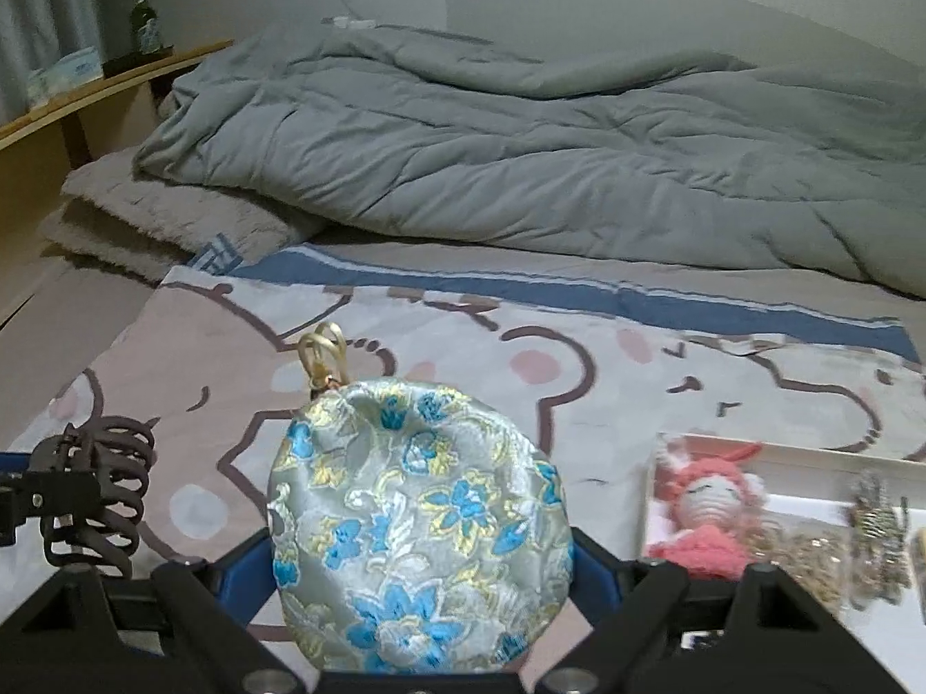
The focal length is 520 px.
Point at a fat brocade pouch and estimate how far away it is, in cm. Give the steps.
Location: (420, 530)
Opposite edges: (268, 498), (562, 498)
Size in pixels = 562 − 268 = 294 px
True size ≈ 7.1 cm
Distance from the camera = focal length × true size ÷ size in pixels = 520 × 7.1 ÷ 294 = 12.6 cm
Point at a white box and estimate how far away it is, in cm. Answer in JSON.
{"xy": [827, 464], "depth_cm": 29.6}
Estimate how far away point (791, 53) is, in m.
0.679
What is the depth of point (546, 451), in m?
0.385
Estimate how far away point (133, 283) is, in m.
0.686
